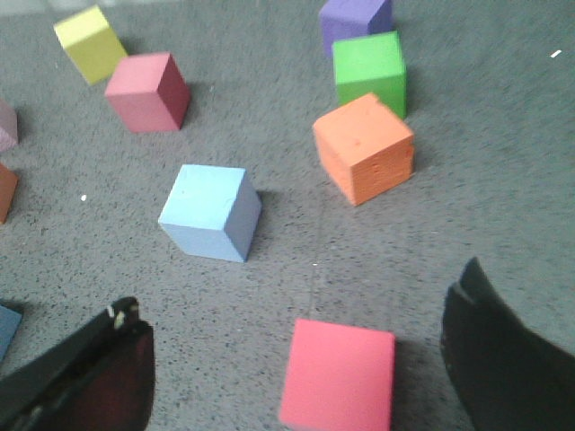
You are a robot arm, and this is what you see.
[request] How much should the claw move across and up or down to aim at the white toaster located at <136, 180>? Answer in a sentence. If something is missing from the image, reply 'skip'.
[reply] skip
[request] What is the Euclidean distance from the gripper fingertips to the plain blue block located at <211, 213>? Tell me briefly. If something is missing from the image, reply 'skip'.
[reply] roughly 9.7 in
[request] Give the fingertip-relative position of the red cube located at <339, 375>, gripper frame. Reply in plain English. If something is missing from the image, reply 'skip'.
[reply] Looks like 1.1 in to the right, 4.6 in down and 4.5 in forward.
